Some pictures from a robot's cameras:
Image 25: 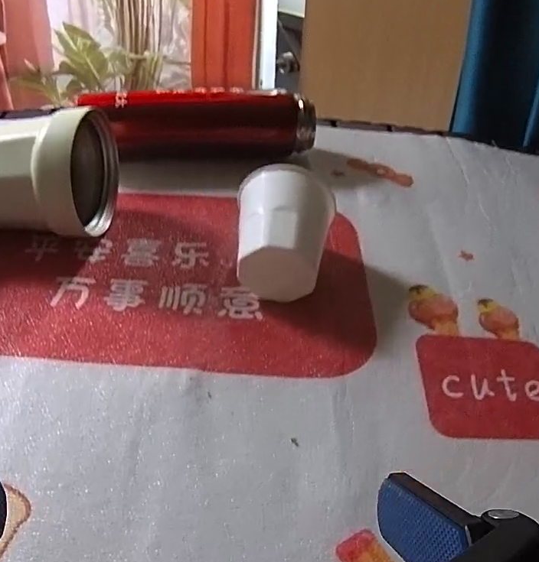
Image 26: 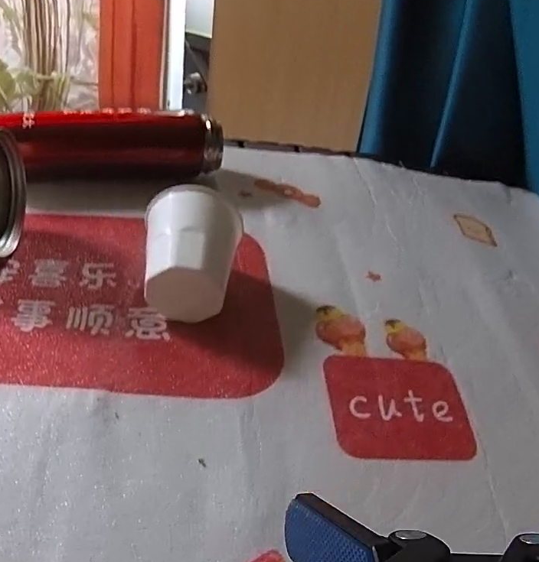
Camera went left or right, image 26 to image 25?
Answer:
left
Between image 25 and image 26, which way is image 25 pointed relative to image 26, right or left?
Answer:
left
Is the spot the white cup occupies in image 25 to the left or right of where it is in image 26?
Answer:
right
